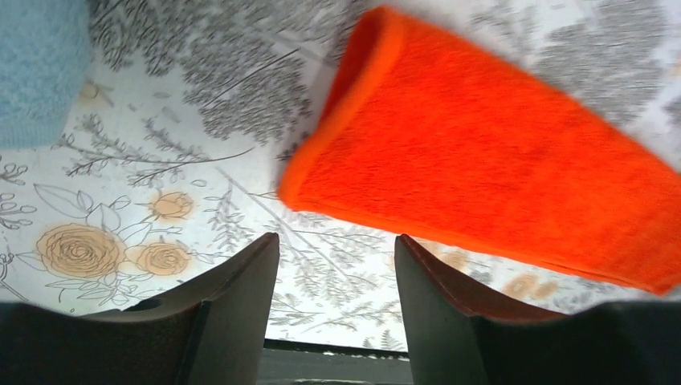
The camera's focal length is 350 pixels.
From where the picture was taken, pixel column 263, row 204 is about 0.205 m away.
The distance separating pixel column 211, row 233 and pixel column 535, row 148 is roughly 0.215 m.
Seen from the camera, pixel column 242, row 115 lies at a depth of 0.173 m.
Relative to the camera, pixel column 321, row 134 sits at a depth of 0.176 m.
